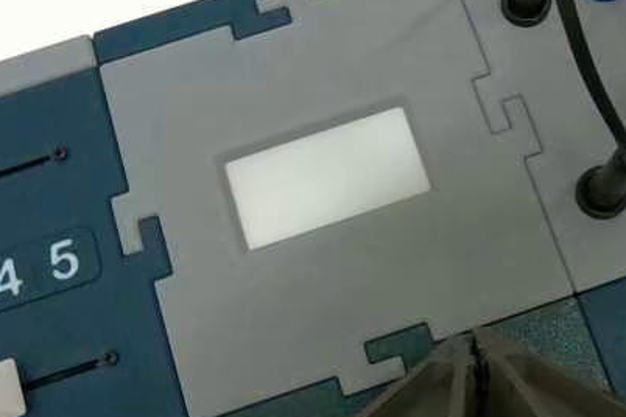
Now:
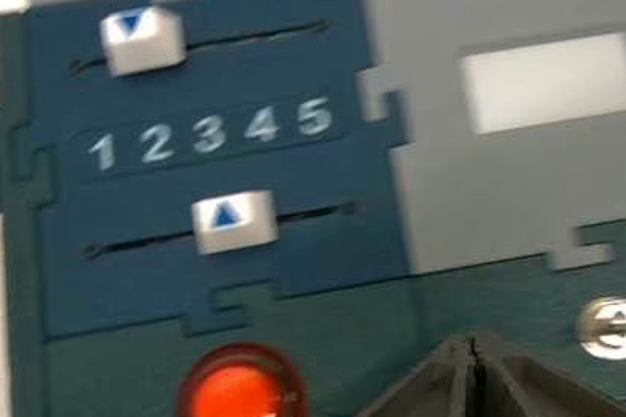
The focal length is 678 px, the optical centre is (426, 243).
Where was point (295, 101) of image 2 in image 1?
[42, 245]
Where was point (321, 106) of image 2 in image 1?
[70, 247]
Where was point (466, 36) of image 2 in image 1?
[227, 139]
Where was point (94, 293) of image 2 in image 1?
out of view
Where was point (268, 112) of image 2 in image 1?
[12, 263]
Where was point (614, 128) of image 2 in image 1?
[399, 220]
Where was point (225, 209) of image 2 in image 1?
out of view
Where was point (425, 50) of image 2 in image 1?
[181, 163]
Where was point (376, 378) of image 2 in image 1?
out of view
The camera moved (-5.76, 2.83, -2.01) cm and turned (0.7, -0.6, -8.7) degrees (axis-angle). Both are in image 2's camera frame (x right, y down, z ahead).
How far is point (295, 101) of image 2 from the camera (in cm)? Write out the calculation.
Match in image 1: (42, 245)
Lens distortion: small
Without the rotation = (42, 245) rotated by (-0.7, 0.6, 8.7) degrees = (55, 196)
Parallax in x = 55 - 295 = -240 px
Pixels from centre = 55 - 426 = -371 px
Depth = (focal length * move right - pixels from centre * move ahead) / parallax = (678 * (-5.76) - (-371) * (-2.01)) / (-240) = (-3905.28 - 745.71) / (-240) = -4650.99 / (-240) = 19.4 cm
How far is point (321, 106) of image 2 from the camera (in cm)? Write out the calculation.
Match in image 1: (70, 247)
Lens distortion: small
Without the rotation = (70, 247) rotated by (-0.7, 0.6, 8.7) degrees = (82, 202)
Parallax in x = 82 - 321 = -239 px
Pixels from centre = 82 - 426 = -344 px
Depth = (focal length * move right - pixels from centre * move ahead) / parallax = (678 * (-5.76) - (-344) * (-2.01)) / (-239) = (-3905.28 - 691.44) / (-239) = -4596.72 / (-239) = 19.2 cm
